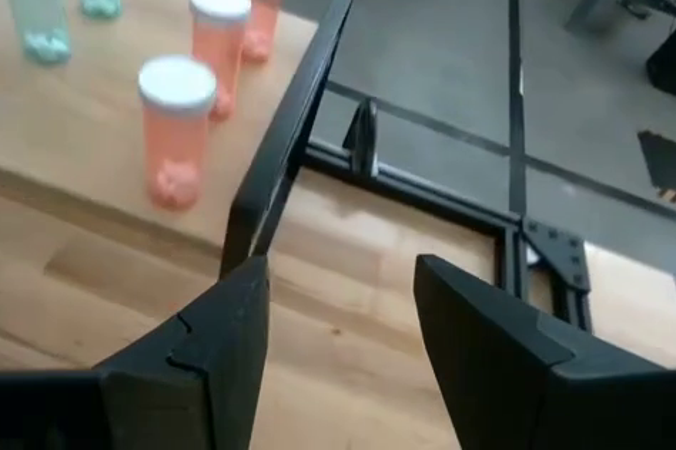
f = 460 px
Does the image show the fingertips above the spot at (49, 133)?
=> No.
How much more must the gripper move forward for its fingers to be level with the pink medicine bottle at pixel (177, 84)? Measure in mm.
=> About 68 mm, forward only.
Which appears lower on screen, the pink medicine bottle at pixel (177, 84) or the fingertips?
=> In the picture, the fingertips appear lower than the pink medicine bottle at pixel (177, 84).
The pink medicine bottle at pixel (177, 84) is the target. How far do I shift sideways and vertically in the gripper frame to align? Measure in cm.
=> It's 5.6 cm left and 3.5 cm up in the gripper's frame.
